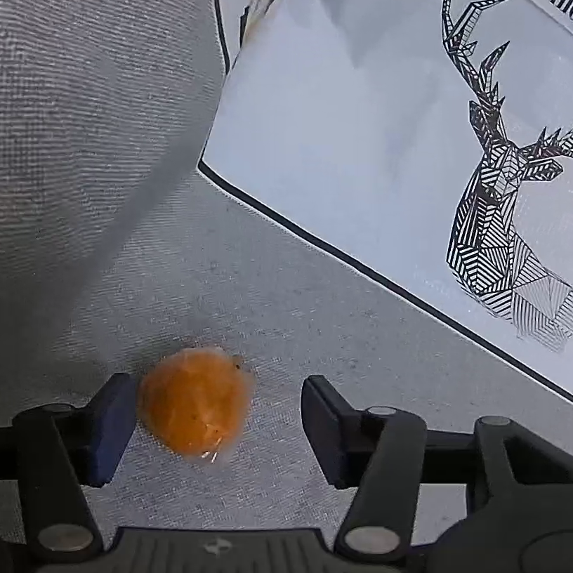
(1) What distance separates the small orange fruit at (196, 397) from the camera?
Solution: 17.0 centimeters
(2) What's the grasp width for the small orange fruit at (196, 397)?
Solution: 4.0 centimeters
